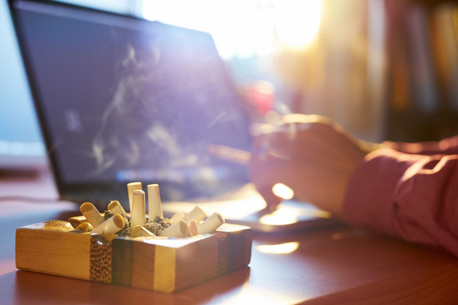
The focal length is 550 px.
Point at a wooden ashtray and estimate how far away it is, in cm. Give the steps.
Pixel: (133, 254)
Edge pixels: (17, 251), (250, 258)
Size in pixels = √((250 - 17)² + (258 - 251)²) = 233 px
Actual size ≈ 12.6 cm
Distance from the camera = focal length × actual size / size in pixels = 550 × 12.6 / 233 = 29.7 cm
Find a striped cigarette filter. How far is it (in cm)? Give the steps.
Pixel: (138, 208)
Edge pixels: (137, 225), (139, 189)
Size in pixels = √((139 - 137)² + (225 - 189)²) = 36 px
Actual size ≈ 2.0 cm
Distance from the camera = focal length × actual size / size in pixels = 550 × 2.0 / 36 = 30.6 cm
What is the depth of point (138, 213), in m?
0.314
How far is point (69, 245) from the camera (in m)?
0.301
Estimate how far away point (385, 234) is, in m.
0.443
